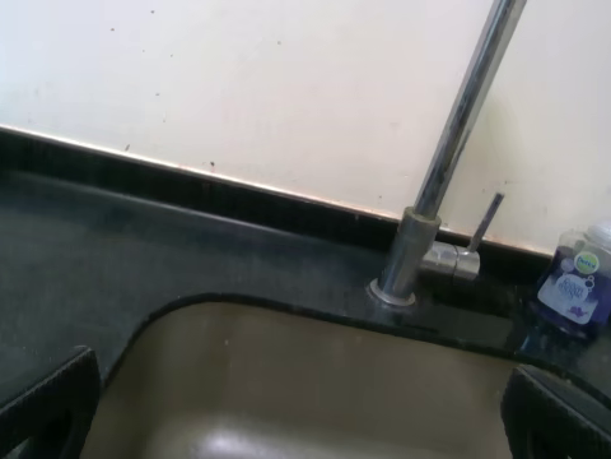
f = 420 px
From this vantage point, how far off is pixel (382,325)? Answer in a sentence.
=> In this image, the depth of pixel (382,325) is roughly 36.6 centimeters.
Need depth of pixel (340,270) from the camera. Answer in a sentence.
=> As far as I can tell, pixel (340,270) is 43.3 centimeters from the camera.
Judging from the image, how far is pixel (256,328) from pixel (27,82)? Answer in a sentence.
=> Pixel (27,82) lies at a distance from pixel (256,328) of about 37.5 centimeters.
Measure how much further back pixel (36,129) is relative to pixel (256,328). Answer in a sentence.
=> Seen from the camera, pixel (36,129) lies further off than pixel (256,328) by about 13.2 centimeters.
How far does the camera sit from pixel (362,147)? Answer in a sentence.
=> From the viewpoint of this photo, pixel (362,147) is 47.5 centimeters away.
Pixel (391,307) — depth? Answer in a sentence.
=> In this image, the depth of pixel (391,307) is roughly 39.5 centimeters.
